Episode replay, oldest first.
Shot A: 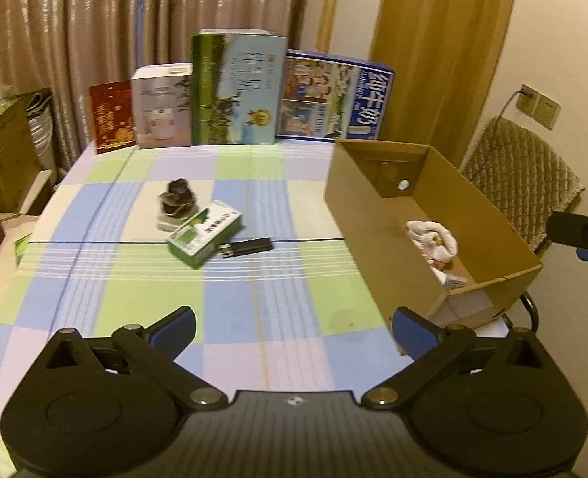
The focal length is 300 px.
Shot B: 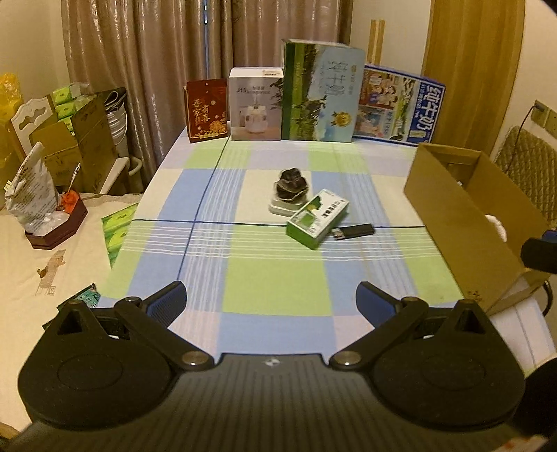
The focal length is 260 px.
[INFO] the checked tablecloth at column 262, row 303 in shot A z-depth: 15.2 inches
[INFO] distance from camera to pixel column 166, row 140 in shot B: 61.4 inches
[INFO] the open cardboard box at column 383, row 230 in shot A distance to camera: 14.4 inches
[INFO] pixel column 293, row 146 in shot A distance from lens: 28.2 inches
